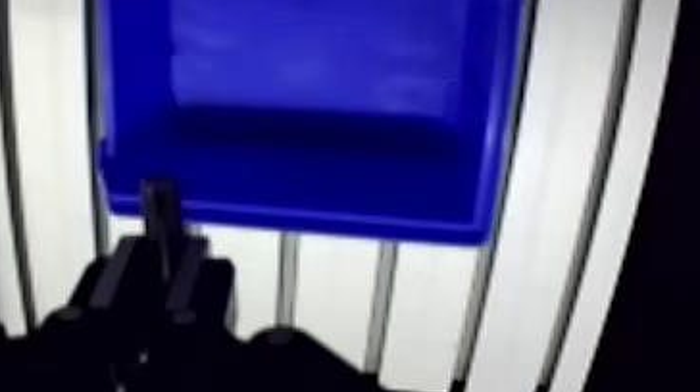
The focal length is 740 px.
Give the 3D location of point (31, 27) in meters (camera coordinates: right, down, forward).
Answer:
(-0.154, -0.082, 0.328)

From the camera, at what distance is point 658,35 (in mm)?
321

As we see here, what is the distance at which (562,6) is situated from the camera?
318 mm

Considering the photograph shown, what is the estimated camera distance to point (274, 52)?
1.085 ft

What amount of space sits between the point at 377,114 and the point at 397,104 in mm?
10

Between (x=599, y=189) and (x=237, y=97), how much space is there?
0.610ft

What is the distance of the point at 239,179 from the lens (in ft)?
1.004

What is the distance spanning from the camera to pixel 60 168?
1.176 feet

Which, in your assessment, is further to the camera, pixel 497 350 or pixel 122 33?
pixel 497 350

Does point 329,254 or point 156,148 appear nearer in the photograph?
point 156,148

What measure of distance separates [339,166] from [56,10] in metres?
0.154

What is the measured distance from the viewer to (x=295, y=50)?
33.0 cm

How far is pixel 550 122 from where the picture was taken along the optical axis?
340mm

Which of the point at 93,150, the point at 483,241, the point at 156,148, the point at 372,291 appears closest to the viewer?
the point at 483,241

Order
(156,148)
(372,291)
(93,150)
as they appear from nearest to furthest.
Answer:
(156,148)
(93,150)
(372,291)

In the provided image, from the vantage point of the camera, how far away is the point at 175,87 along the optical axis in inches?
13.30

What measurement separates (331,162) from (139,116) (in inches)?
3.51

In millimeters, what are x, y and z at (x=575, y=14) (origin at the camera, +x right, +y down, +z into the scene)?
(104, -82, 319)

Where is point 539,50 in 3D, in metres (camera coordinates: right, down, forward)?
(0.087, -0.066, 0.327)

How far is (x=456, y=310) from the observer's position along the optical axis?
383 mm

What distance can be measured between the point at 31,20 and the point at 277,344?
268mm

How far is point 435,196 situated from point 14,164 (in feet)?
0.731

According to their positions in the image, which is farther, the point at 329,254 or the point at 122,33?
the point at 329,254
